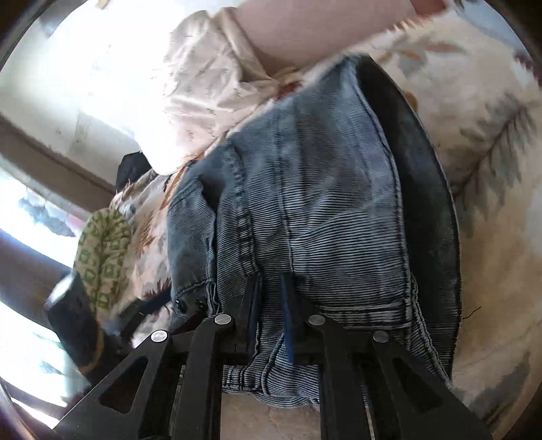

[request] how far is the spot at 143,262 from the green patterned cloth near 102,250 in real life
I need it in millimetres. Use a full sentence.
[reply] The spot at 143,262 lies at a distance from the green patterned cloth near 102,250 of about 259 millimetres.
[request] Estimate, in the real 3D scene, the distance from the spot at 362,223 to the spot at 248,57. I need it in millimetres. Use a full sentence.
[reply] The Euclidean distance from the spot at 362,223 to the spot at 248,57 measures 375 millimetres.
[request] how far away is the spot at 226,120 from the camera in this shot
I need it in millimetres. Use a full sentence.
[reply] Measured from the camera, the spot at 226,120 is 346 millimetres away.
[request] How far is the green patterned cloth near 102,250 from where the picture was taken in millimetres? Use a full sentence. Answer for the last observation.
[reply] From the lens, the green patterned cloth near 102,250 is about 479 millimetres away.
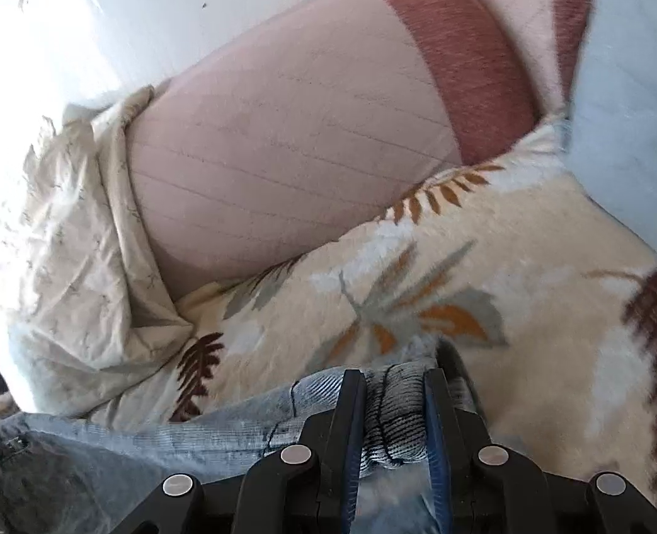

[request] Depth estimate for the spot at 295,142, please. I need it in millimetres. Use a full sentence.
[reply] The estimated depth of the spot at 295,142 from the camera is 360 millimetres.
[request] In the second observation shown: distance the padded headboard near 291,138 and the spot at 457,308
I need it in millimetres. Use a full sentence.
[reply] Between the padded headboard near 291,138 and the spot at 457,308, the distance is 221 millimetres.
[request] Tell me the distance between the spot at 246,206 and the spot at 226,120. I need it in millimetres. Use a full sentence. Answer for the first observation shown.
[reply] Going straight from the spot at 246,206 to the spot at 226,120 covers 286 millimetres.
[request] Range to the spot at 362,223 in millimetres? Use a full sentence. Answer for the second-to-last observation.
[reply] The z-distance from the camera to the spot at 362,223 is 95 millimetres.
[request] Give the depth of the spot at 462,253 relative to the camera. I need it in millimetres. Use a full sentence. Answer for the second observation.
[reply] The spot at 462,253 lies at roughly 296 millimetres from the camera.
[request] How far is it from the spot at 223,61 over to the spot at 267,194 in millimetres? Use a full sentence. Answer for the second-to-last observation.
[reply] The direct distance between the spot at 223,61 and the spot at 267,194 works out to 338 millimetres.
